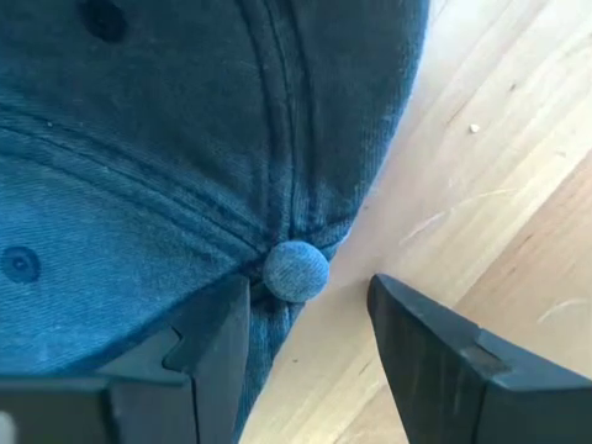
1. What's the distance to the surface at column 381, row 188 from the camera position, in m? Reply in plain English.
In this image, the depth of the surface at column 381, row 188 is roughly 0.105 m.
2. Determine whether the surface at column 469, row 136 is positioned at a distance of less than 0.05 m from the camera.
no
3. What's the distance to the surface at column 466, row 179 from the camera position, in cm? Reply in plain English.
The distance from the camera to the surface at column 466, row 179 is 10.4 cm.
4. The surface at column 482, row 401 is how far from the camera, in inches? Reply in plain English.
From the viewpoint of this photo, the surface at column 482, row 401 is 2.3 in away.
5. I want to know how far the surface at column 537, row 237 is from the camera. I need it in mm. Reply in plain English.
The surface at column 537, row 237 has a depth from the camera of 107 mm.
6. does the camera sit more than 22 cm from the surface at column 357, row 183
no
